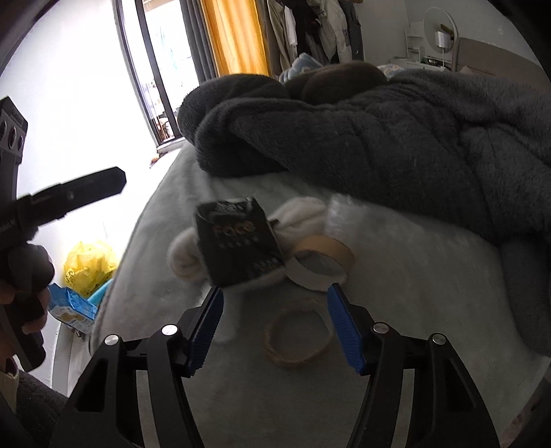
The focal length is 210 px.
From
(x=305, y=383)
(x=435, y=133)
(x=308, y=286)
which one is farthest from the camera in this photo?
(x=435, y=133)

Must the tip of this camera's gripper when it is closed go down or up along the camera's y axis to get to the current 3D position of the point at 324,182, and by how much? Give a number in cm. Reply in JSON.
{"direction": "up", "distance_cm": 10.2}

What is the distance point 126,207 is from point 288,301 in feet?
5.37

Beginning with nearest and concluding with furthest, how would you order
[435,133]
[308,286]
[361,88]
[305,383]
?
[305,383] < [308,286] < [435,133] < [361,88]

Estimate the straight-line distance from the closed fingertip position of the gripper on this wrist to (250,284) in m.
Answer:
0.02

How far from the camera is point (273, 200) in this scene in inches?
11.12

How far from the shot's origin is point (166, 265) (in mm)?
213

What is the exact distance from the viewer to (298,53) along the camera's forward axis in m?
1.20

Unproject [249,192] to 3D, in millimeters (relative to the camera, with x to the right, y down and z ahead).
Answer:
(-38, -58, 305)

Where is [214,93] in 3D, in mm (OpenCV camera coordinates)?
(-111, -252, 313)

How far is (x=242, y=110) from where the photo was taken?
0.26 m

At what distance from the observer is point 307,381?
4.59 inches

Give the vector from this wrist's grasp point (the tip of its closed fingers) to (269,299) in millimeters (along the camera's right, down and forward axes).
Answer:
(-6, 20, 41)

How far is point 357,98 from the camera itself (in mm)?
290

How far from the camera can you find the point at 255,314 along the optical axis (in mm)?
161

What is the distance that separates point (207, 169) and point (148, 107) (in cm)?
222.0

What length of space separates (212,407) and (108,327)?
0.15m

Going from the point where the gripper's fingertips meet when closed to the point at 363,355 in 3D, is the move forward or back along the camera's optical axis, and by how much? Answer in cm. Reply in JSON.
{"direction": "back", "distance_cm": 6.8}

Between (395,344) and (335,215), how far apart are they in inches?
4.50

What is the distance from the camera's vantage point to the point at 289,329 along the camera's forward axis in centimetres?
14.9

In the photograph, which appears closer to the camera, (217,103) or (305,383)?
(305,383)

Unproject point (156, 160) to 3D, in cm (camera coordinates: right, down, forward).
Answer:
(-122.8, -74.1, 184.3)

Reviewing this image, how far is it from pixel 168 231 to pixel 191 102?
0.26 metres

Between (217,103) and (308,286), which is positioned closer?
(308,286)

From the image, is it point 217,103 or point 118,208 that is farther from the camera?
point 118,208

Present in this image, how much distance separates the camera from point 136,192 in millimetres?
1440

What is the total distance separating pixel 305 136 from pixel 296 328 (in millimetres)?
217
